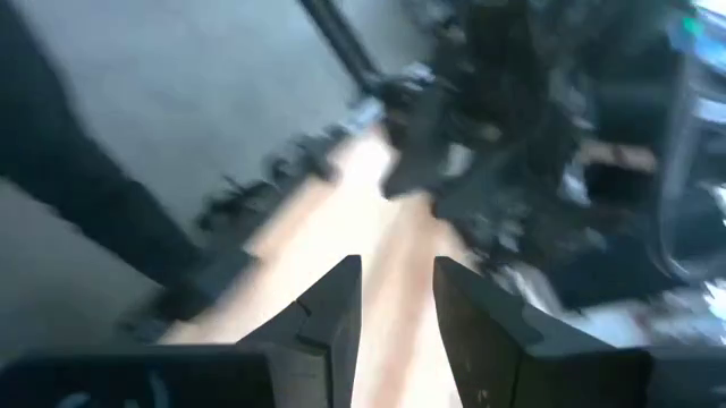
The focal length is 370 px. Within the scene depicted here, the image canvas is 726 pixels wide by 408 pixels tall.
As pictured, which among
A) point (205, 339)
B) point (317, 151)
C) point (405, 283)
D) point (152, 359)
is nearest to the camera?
point (152, 359)

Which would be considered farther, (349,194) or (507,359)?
(349,194)

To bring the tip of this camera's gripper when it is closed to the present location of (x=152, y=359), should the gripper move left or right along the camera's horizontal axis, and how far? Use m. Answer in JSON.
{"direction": "left", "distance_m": 0.031}

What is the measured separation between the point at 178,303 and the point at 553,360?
21.5cm

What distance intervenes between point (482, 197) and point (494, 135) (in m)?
0.04

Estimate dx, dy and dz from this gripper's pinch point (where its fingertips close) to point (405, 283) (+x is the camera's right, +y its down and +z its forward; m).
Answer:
(0.044, 0.081, 0.368)

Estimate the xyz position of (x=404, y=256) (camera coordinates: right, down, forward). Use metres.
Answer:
(0.056, 0.068, 0.503)

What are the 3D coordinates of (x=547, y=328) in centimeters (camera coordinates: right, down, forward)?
(3.2, 2.1, 6.4)

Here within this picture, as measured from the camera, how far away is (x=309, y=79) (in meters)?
0.53

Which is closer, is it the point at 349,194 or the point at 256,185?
the point at 256,185

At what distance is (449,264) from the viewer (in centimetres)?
9.9

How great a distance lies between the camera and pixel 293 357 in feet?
0.13

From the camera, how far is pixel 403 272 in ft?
1.59

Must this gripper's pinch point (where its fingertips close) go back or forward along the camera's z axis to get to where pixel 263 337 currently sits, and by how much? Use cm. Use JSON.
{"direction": "back", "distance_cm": 4.8}

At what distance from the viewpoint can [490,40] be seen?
0.20m

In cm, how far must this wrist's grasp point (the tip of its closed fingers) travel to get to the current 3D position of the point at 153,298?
19.1

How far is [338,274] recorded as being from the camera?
0.296 feet

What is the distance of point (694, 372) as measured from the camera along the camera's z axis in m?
0.04

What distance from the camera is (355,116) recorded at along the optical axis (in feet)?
1.70

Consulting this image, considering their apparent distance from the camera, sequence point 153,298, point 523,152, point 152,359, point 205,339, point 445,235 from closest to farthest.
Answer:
point 152,359 → point 523,152 → point 153,298 → point 205,339 → point 445,235

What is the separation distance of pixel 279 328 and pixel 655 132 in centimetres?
19.1

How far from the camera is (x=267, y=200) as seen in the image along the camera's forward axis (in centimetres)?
35.1

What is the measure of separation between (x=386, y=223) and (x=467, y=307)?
1.378 ft

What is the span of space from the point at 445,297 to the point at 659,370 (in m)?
0.06

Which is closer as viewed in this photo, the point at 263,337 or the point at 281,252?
the point at 263,337

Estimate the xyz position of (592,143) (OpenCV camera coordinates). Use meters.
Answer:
(0.115, -0.032, 0.184)

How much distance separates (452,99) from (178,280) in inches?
7.50
